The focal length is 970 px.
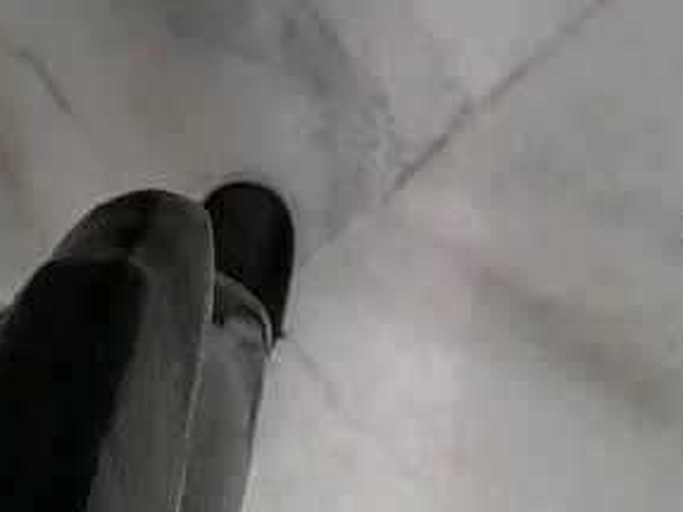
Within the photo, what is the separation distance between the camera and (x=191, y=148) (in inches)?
23.42

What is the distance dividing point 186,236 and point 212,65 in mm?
509

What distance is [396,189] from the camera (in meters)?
0.609

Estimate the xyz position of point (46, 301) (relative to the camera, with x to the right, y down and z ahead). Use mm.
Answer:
(-22, 3, 72)

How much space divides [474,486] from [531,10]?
31.1 cm

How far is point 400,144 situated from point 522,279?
0.390 feet

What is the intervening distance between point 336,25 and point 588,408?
11.79 inches

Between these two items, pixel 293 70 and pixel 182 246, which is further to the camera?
pixel 293 70

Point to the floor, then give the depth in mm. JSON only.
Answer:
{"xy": [343, 36], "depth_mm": 586}

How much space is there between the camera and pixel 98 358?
6.6 cm

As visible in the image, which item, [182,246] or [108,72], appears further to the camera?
[108,72]

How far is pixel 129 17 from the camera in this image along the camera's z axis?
1.887 feet

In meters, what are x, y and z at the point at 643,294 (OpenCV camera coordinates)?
(0.196, 0.023, 0.637)

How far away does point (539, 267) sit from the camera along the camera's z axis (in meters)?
0.628

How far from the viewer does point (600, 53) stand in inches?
23.69

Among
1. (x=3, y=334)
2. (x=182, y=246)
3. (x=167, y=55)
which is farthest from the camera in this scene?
(x=167, y=55)

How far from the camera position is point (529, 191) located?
2.024 ft

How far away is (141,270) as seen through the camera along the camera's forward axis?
7.7cm
